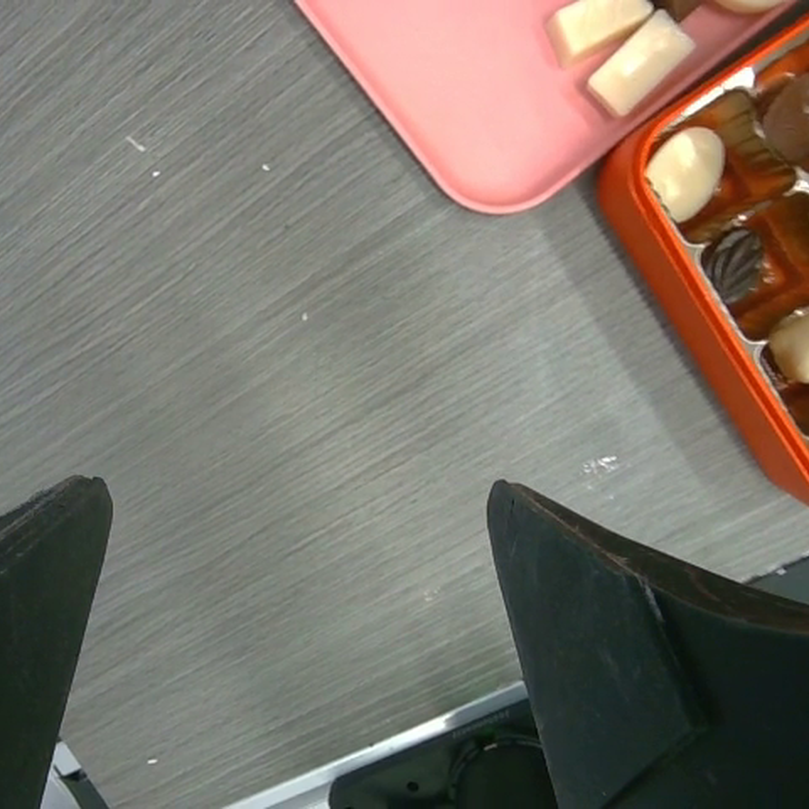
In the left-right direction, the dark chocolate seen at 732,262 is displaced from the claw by 0.18 m right.
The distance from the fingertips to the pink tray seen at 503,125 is 0.22 m.
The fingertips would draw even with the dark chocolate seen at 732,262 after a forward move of 0.13 m.
